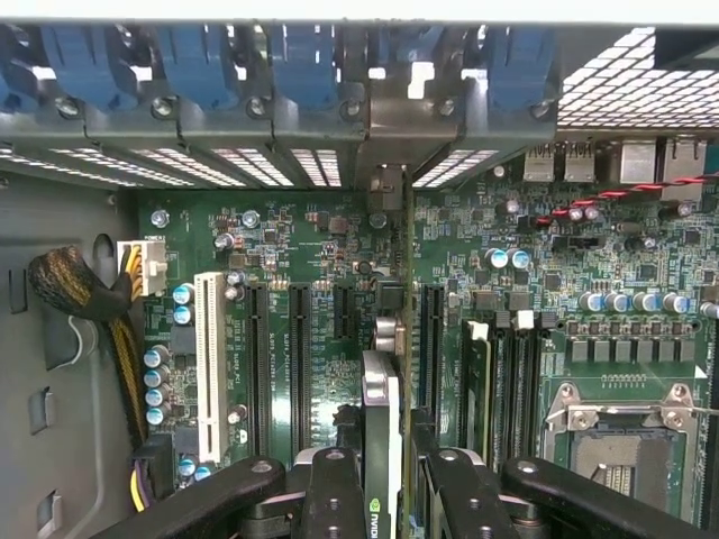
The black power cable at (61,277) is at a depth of 14 cm.
